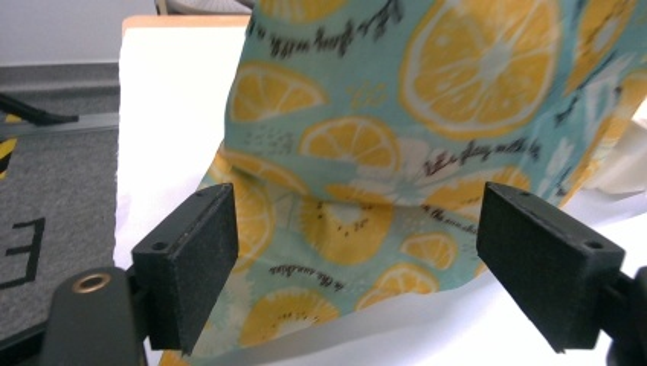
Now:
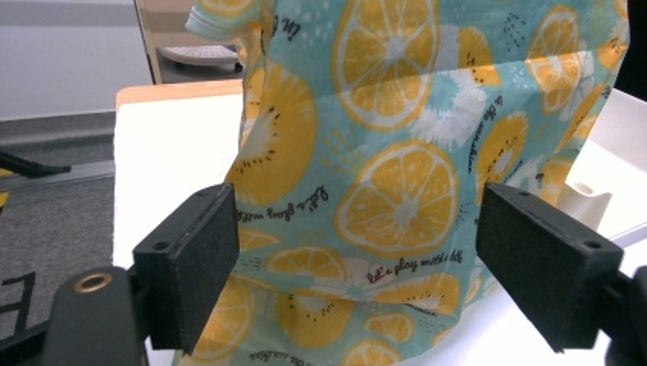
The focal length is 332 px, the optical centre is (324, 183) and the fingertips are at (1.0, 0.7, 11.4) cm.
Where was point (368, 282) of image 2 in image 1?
[424, 175]
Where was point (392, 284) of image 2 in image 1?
[455, 178]
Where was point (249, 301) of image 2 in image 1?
[269, 212]
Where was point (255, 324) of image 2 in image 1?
[276, 236]
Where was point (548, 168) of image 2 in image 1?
[626, 84]
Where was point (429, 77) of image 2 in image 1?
out of view
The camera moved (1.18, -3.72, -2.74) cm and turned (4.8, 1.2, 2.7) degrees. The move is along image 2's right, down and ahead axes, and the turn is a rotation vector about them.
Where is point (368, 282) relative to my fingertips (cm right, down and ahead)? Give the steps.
Same point in image 1: (424, 175)
Lens distortion: small
Without the rotation = (424, 175) rotated by (-4.8, -1.2, -2.7) degrees = (417, 198)
Parallax in y = 198 - 282 = -84 px
Pixels from centre = 198 - 183 = 15 px
Depth = (focal length × move down - pixels from centre × move ahead) / parallax = (332 × (-3.72) - 15 × (-2.74)) / (-84) = (-1235.04 - (-41.1)) / (-84) = -1193.94 / (-84) = 14.2 cm
Right of the camera = (x - centre x) × depth / focal length = (368 - 324) × 14.2 / 332 = 1.9 cm
Down from the camera = (y - centre y) × depth / focal length = (282 - 183) × 14.2 / 332 = 4.2 cm
Offset = (right, down, depth) - fingertips = (1.9, 4.2, 14.2) - (1.0, 0.7, 11.4) = (0.9, 3.5, 2.8) cm
Would closing now pinch that exact spot? no
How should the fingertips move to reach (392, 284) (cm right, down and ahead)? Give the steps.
Same point in image 1: (455, 178)
Lens distortion: small
Without the rotation = (455, 178) rotated by (-4.8, -1.2, -2.7) degrees = (447, 200)
Parallax in y = 200 - 284 = -84 px
Pixels from centre = 200 - 183 = 17 px
Depth = (focal length × move down - pixels from centre × move ahead) / parallax = (332 × (-3.72) - 17 × (-2.74)) / (-84) = (-1235.04 - (-46.58)) / (-84) = -1188.46 / (-84) = 14.1 cm
Right of the camera = (x - centre x) × depth / focal length = (392 - 324) × 14.1 / 332 = 2.9 cm
Down from the camera = (y - centre y) × depth / focal length = (284 - 183) × 14.1 / 332 = 4.3 cm
Offset = (right, down, depth) - fingertips = (2.9, 4.3, 14.1) - (1.0, 0.7, 11.4) = (1.9, 3.6, 2.7) cm
Would closing now pinch that exact spot? no
